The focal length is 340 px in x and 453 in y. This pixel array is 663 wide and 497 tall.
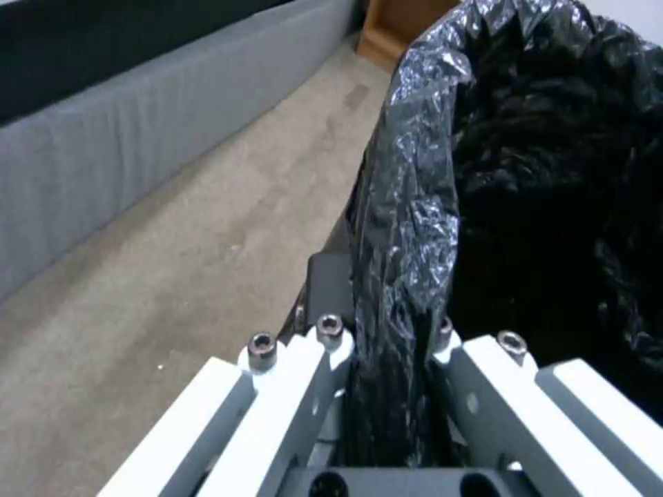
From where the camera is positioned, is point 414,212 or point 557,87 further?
point 557,87

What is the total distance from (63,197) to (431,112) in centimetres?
48.9

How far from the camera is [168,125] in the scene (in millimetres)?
558

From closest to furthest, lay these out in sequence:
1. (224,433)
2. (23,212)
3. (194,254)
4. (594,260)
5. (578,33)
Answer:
(224,433) → (578,33) → (594,260) → (23,212) → (194,254)

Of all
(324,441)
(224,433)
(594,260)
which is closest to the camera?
(224,433)

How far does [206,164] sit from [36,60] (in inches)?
14.09

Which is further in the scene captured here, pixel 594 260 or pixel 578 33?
pixel 594 260

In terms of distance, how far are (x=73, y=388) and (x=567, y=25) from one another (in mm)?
518

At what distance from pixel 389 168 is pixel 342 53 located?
1293 millimetres

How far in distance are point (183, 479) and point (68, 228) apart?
51.1 centimetres

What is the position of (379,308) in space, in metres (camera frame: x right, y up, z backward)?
(0.014, -0.013, -0.096)

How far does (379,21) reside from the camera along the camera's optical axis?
4.680ft

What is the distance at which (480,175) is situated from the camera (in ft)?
0.606

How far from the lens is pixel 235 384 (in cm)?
8.1

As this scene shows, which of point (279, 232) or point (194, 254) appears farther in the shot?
point (279, 232)

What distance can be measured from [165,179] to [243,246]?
0.559 feet

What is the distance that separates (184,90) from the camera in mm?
562

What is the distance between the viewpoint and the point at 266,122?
2.800 ft

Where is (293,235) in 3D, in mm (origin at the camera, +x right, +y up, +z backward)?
(-73, 18, -667)

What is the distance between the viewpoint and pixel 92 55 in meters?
0.395

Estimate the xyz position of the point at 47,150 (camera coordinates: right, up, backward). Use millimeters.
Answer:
(-324, 84, -383)

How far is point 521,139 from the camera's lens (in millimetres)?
175

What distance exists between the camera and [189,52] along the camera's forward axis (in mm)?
547
